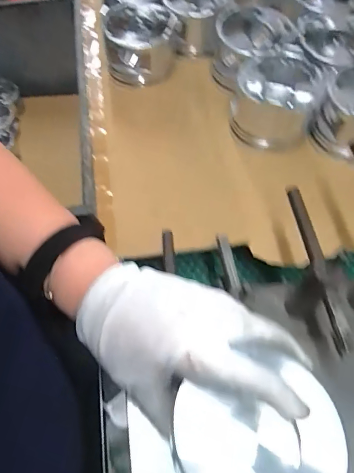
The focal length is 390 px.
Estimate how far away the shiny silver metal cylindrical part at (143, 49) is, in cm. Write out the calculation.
Endpoints: (139, 2), (139, 86)
Physical size ≈ 12.5 cm
Size in the image = 86 − 2 = 84 px
Depth = focal length × physical size ÷ size in the image = 390 × 12.5 ÷ 84 = 58.0 cm
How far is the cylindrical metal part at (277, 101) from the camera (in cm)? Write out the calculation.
Endpoints: (278, 53), (278, 150)
Physical size ≈ 12.6 cm
Size in the image = 150 − 53 = 97 px
Depth = focal length × physical size ÷ size in the image = 390 × 12.6 ÷ 97 = 50.7 cm
